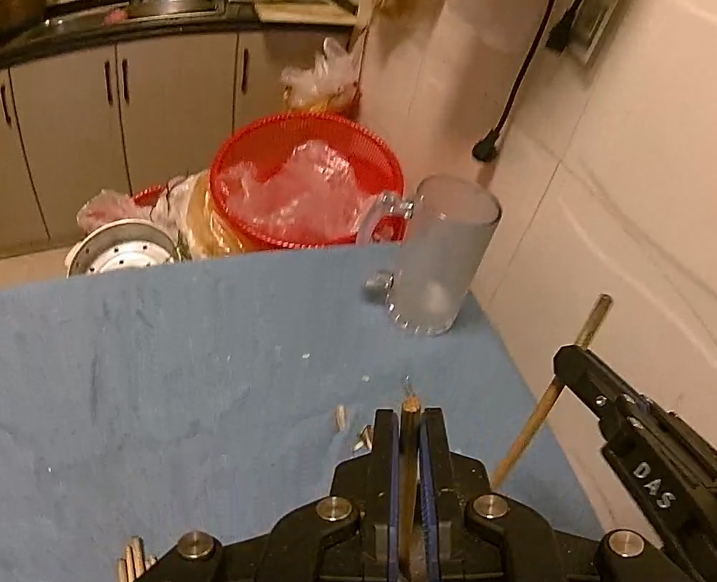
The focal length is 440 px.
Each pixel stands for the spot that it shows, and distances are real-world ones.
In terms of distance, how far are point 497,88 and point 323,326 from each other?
0.43 meters

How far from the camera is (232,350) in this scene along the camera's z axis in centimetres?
40.2

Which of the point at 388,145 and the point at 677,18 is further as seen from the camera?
the point at 388,145

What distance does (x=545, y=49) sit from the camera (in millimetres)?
467

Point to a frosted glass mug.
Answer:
(438, 262)

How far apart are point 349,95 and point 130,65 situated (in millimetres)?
653

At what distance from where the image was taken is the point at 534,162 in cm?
53.0

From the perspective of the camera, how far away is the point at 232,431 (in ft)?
1.13

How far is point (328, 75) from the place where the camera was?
101.3 cm

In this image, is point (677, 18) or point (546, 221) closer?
point (677, 18)

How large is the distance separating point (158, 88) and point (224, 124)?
24.9 centimetres

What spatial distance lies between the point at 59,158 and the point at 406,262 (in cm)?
131.6

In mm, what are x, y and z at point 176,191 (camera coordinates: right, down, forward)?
(-349, -191, 774)

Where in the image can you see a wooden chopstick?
[407,463]

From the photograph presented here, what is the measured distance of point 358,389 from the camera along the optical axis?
39.5 centimetres

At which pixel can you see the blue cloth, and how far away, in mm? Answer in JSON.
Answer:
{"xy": [115, 391], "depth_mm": 347}

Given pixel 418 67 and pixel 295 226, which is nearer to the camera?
pixel 295 226

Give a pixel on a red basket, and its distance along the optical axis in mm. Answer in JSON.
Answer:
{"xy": [305, 191], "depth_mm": 662}

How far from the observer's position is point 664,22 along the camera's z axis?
0.29 m

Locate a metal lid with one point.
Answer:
[122, 259]

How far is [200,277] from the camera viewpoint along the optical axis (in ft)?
1.50

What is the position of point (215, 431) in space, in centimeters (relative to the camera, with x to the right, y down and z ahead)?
(-12.1, 11.5, 34.2)
